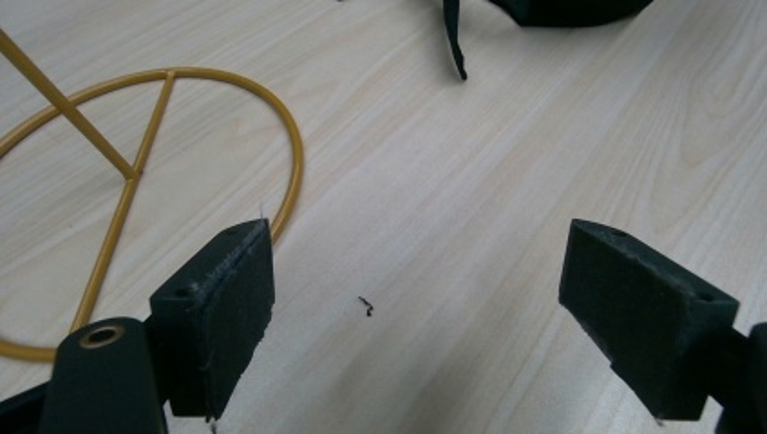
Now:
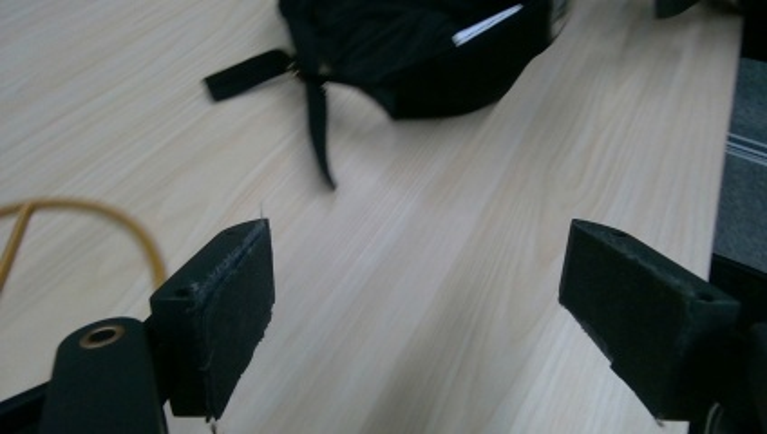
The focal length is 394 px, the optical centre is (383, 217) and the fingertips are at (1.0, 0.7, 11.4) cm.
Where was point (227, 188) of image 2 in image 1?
[355, 73]
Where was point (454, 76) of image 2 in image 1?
out of view
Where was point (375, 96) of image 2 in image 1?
[501, 5]
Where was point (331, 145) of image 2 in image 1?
[460, 42]
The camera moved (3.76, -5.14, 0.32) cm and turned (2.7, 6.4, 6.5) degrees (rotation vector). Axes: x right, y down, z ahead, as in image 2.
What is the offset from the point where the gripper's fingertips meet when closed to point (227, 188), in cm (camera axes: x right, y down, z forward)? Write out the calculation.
In image 1: (355, 73)
Lens distortion: small
Without the rotation = (355, 73) rotated by (-2.7, -6.4, -6.5) degrees = (296, 98)
Parallax in y = 98 − 188 = -90 px
Pixels from centre = 98 − 217 = -119 px
Depth = (focal length × move down − pixels from centre × move ahead) / parallax = (394 × (-5.14) − (-119) × 0.32) / (-90) = (-2025.16 − (-38.08)) / (-90) = -1987.08 / (-90) = 22.1 cm
Right of the camera = (x − centre x) × depth / focal length = (227 − 383) × 22.1 / 394 = -8.8 cm
Down from the camera = (y − centre y) × depth / focal length = (188 − 217) × 22.1 / 394 = -1.6 cm
Offset = (right, down, depth) − fingertips = (-8.8, -1.6, 22.1) − (1.0, 0.7, 11.4) = (-9.8, -2.3, 10.7) cm
Between the fingers? no
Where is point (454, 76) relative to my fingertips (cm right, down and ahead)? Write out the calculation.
In image 1: out of view, so can't triangulate
Estimated depth ≈ 20.5 cm
Right of the camera = (x − centre x) × depth / focal length = (454 − 383) × 20.5 / 394 = 3.7 cm
Down from the camera = (y − centre y) × depth / focal length = (76 − 217) × 20.5 / 394 = -7.3 cm
Offset = (right, down, depth) − fingertips = (3.7, -7.3, 20.5) − (1.0, 0.7, 11.4) = (2.7, -8.0, 9.1) cm
Between the fingers? no
